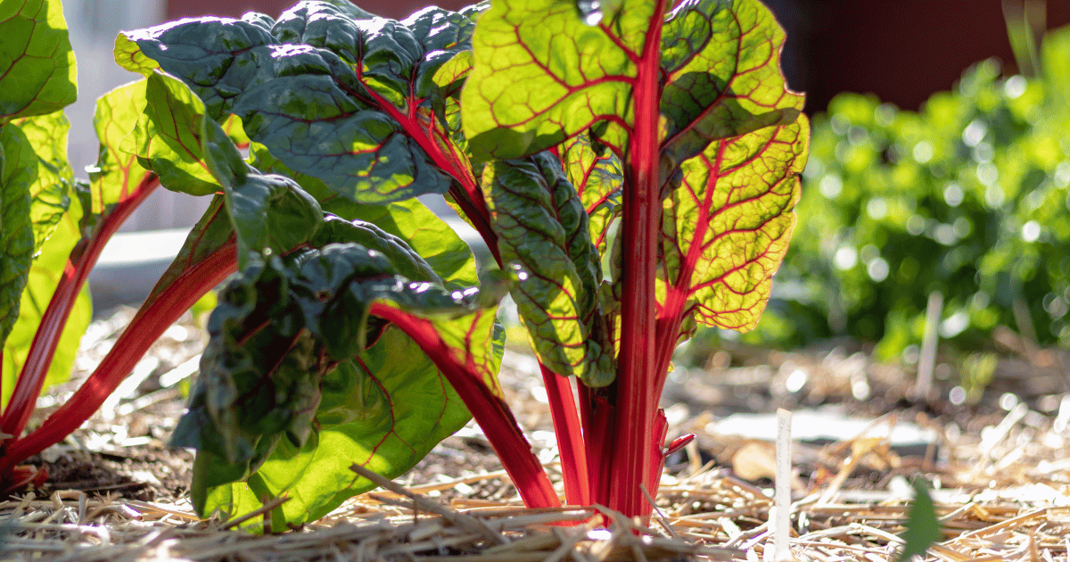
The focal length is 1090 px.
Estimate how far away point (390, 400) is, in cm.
57.8
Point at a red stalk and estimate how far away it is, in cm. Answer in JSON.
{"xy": [481, 408], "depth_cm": 55.6}
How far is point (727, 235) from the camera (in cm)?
61.9
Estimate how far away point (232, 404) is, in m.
0.46
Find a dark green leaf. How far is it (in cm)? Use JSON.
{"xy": [325, 376], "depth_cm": 52.0}
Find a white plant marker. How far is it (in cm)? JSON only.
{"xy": [929, 347], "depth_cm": 138.4}
